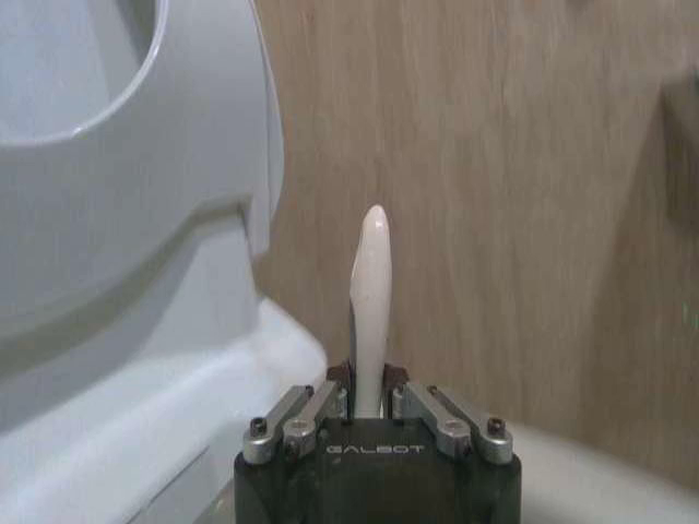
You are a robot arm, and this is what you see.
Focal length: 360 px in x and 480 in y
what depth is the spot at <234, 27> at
It's roughly 26.8 centimetres from the lens.
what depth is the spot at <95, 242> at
It's roughly 19.3 centimetres from the lens.
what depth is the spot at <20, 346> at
It's roughly 17.9 centimetres from the lens.
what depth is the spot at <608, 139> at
It's roughly 42.6 centimetres from the lens.
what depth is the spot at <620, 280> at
It's roughly 44.0 centimetres from the lens.
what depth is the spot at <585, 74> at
It's roughly 42.7 centimetres from the lens.
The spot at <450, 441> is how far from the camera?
About 11.9 centimetres from the camera.
